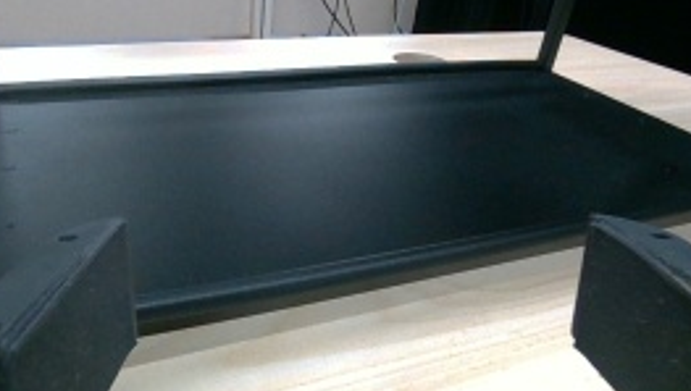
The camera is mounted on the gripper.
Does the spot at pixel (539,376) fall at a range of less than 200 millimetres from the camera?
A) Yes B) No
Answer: A
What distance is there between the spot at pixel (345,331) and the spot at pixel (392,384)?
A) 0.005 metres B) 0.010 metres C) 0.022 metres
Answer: C
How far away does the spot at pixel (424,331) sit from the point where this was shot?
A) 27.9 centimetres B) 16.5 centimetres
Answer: B
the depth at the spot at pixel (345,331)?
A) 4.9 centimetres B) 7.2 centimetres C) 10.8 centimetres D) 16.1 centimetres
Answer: D
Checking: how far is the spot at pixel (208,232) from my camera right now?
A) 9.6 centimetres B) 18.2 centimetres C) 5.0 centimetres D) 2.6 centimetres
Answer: B
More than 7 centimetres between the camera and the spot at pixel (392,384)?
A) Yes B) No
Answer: A
